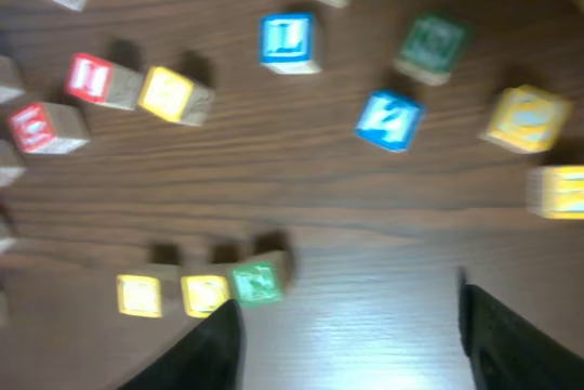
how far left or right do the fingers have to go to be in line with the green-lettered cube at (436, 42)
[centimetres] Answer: Looks like 5.4 centimetres right.
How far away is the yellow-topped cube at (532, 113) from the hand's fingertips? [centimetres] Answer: Approximately 17.1 centimetres.
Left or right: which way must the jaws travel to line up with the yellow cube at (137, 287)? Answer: left
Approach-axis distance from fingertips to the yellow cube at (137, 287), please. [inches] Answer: Around 5.2 inches forward.
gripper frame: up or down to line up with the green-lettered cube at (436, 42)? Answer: It's up.
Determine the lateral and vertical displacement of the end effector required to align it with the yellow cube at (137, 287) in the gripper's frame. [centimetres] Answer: Go 15.1 centimetres left and 9.8 centimetres down.
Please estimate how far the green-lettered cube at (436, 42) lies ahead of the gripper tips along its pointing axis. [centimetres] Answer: Estimated 15.1 centimetres.
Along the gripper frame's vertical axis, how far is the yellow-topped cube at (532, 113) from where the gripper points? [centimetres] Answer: It's 3.0 centimetres up in the gripper's frame.
